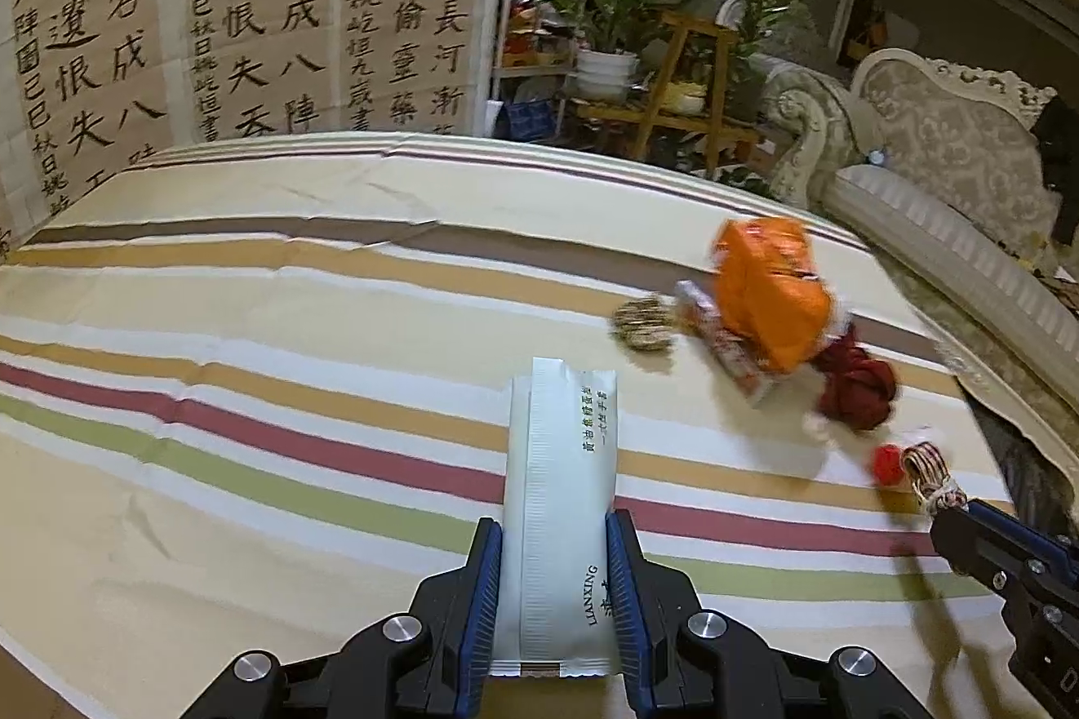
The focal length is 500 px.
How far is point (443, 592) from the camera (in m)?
0.09
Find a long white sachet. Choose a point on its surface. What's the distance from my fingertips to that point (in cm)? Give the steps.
Where the fingertips would meet: pixel (551, 540), depth ~ 13.1 cm
Long white sachet: pixel (561, 513), depth ~ 11.9 cm
Forward = object depth - fingertip depth = 11.9 - 13.1 = -1.2 cm
Right of the fingertips ~ 0.2 cm
Down from the fingertips ~ -1.0 cm
Distance = sqrt(forward**2 + right**2 + down**2) = sqrt((-1.2)**2 + 0.2**2 + (-1.0)**2) = 1.6 cm
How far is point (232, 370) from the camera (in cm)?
17.9
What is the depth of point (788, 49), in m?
2.41
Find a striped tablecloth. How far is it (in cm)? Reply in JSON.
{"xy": [219, 432], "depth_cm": 15.8}
